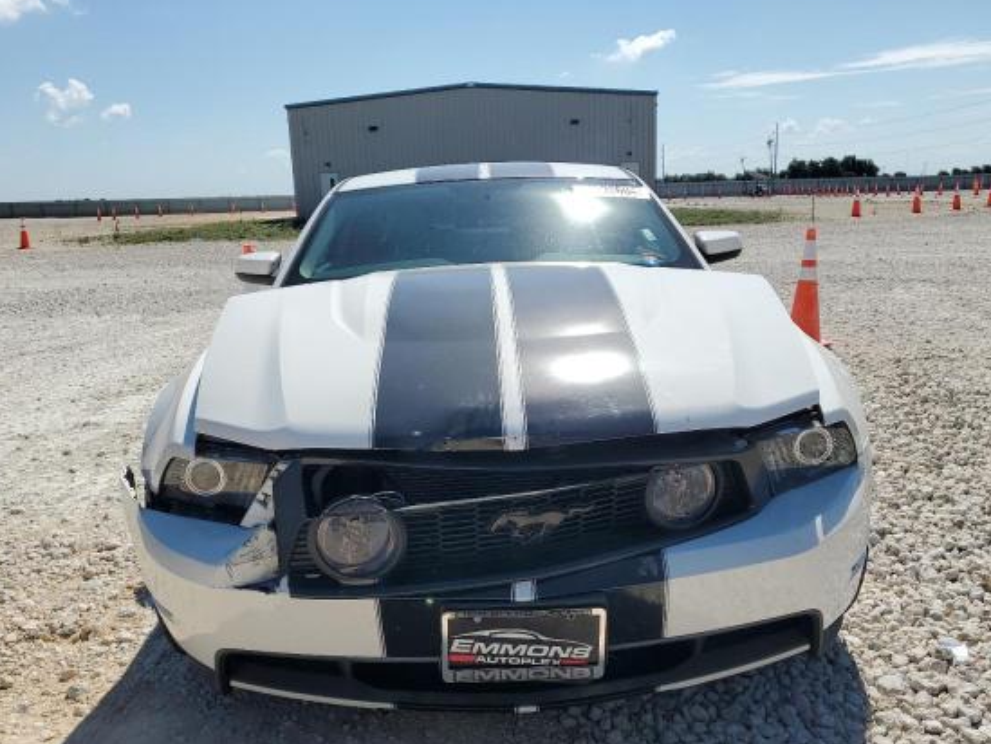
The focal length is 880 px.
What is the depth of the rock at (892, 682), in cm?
240.0
